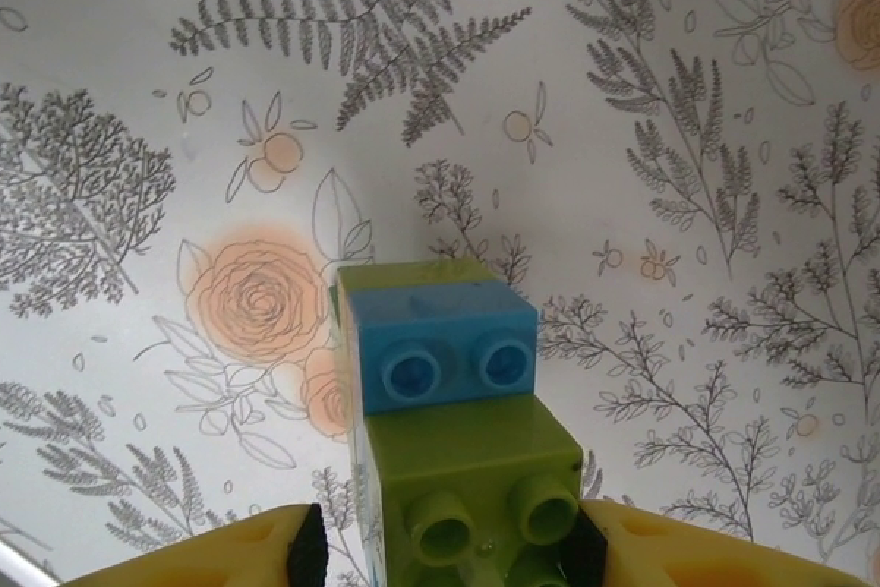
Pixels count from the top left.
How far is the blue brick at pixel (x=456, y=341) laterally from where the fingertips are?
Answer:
right 0.2 cm
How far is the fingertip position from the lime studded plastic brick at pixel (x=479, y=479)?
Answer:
1.5 cm
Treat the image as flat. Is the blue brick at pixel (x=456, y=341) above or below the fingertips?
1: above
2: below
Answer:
1
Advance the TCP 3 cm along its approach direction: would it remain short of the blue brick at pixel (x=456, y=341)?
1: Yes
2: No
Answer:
2
